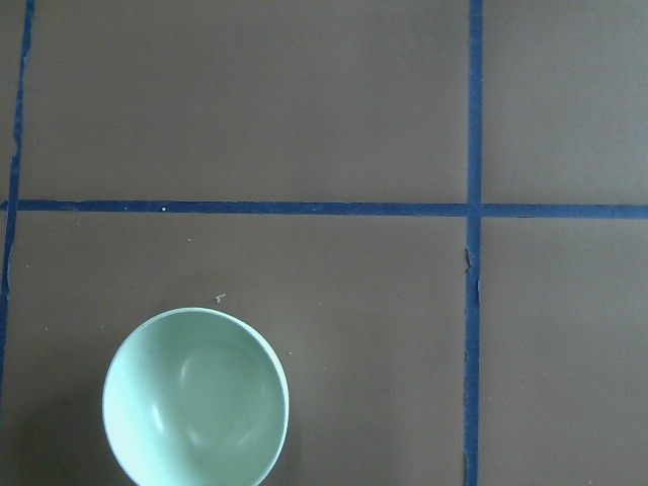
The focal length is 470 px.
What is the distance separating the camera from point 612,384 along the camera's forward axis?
33.2cm

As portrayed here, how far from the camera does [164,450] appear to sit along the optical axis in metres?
0.358

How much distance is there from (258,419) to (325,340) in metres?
0.080

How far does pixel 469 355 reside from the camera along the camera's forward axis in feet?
1.145

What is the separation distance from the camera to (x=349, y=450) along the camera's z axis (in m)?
0.360

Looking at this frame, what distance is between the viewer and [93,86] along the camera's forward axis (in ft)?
1.366

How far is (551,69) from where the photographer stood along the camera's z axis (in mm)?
352

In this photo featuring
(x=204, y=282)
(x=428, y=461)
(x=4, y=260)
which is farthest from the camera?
(x=4, y=260)

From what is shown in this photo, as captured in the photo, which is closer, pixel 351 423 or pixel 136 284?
pixel 351 423

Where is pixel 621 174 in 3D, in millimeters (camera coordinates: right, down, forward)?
(215, -49, 339)

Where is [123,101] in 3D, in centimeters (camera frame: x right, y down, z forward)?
(-17.7, -12.3, 41.1)

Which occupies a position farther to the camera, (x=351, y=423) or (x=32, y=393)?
(x=32, y=393)

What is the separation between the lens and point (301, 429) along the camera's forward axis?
0.368 metres

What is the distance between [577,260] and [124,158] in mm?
375

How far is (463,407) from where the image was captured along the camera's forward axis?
0.348m

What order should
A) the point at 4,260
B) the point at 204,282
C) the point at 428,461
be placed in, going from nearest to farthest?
the point at 428,461
the point at 204,282
the point at 4,260

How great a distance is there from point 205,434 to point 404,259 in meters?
0.210

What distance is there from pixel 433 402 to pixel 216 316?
0.174 metres

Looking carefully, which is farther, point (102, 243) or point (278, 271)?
point (102, 243)

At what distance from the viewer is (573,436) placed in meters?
0.334

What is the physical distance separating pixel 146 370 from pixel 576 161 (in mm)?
358

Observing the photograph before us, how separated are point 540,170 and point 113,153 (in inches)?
13.81

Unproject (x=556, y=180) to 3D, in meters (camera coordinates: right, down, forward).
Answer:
(0.171, -0.045, 0.346)
